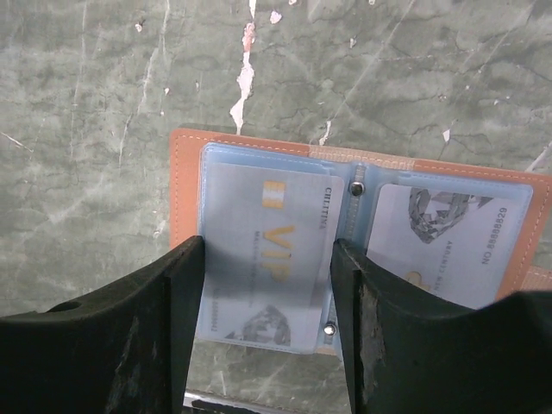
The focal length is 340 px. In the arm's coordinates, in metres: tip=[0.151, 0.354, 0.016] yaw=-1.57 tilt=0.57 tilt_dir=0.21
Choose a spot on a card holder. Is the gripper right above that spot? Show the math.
Card holder: at (274, 209)
Spot straight below the gripper: (275, 242)
Error right in the image ~ 0.000 m
Error up in the image ~ 0.018 m
Image right, in the arm's axes = (cos(yaw), sin(yaw)) = (cos(-1.57), sin(-1.57)) = (0.001, -1.000)
Image up, in the arm's axes = (-sin(yaw), cos(yaw)) = (1.000, 0.001)
Move = error right * image right + error up * image up = 0.000 * (0.001, -1.000) + 0.018 * (1.000, 0.001) = (0.018, 0.000) m
Goal = tip + move = (0.151, 0.354) + (0.018, 0.000) = (0.169, 0.354) m
Distance to move = sqrt(0.018**2 + 0.000**2) = 0.018 m
Lined up (within 0.02 m)? 0.018 < 0.02, so yes
